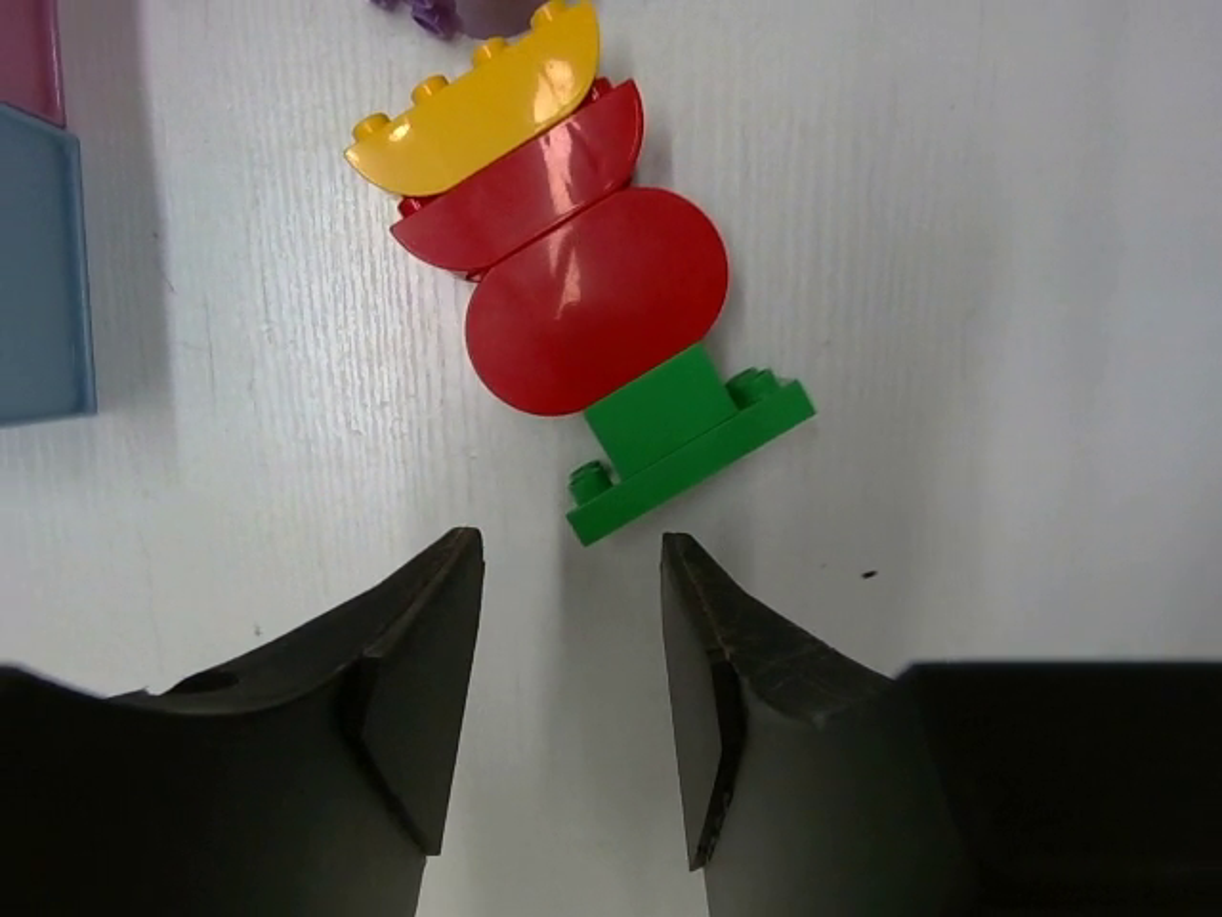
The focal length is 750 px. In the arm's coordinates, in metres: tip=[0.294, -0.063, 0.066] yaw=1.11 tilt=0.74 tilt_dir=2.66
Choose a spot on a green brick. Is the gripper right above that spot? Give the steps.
Green brick: at (676, 402)
Spot straight below the gripper: (573, 517)
Gap right in the picture: about 0.024 m
Gap up in the picture: about 0.028 m
Picture right, in the arm's axes = (cos(yaw), sin(yaw)) = (cos(1.11), sin(1.11)) = (0.445, 0.896)
Picture up, in the arm's axes = (-sin(yaw), cos(yaw)) = (-0.896, 0.445)
Move = gap right * picture right + gap up * picture up = 0.024 * (0.445, 0.896) + 0.028 * (-0.896, 0.445) = (-0.014, 0.034) m
Target = tip + move = (0.294, -0.063) + (-0.014, 0.034) = (0.280, -0.029) m
Length of the move = sqrt((-0.014)^2 + 0.034^2) = 0.037 m
Lined up (within 0.02 m)? 0.037 >= 0.02, so no
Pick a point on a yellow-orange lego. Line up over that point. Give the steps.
Yellow-orange lego: at (527, 85)
Spot straight below the gripper: (573, 517)
Gap right in the picture: about -0.010 m
Gap up in the picture: about 0.098 m
Picture right, in the arm's axes = (cos(yaw), sin(yaw)) = (cos(1.11), sin(1.11)) = (0.445, 0.896)
Picture up, in the arm's axes = (-sin(yaw), cos(yaw)) = (-0.896, 0.445)
Move = gap right * picture right + gap up * picture up = -0.010 * (0.445, 0.896) + 0.098 * (-0.896, 0.445) = (-0.092, 0.035) m
Target = tip + move = (0.294, -0.063) + (-0.092, 0.035) = (0.202, -0.028) m
Length of the move = sqrt((-0.092)^2 + 0.035^2) = 0.098 m
Lined up to begin with (within 0.02 m)? 0.098 >= 0.02, so no
